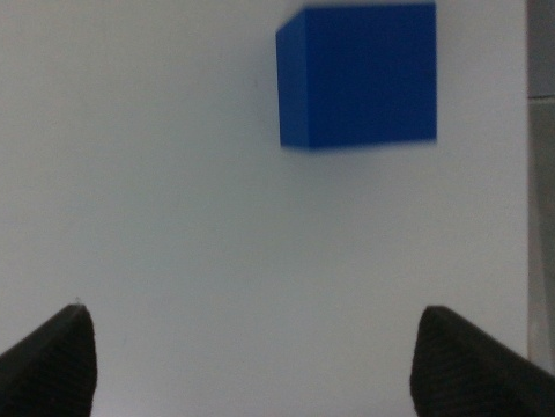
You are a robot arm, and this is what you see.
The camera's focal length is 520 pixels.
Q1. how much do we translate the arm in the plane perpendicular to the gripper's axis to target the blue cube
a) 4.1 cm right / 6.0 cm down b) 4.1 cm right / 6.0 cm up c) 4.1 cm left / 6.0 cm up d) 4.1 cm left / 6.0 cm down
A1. b)

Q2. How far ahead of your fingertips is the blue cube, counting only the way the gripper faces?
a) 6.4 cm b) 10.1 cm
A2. b)

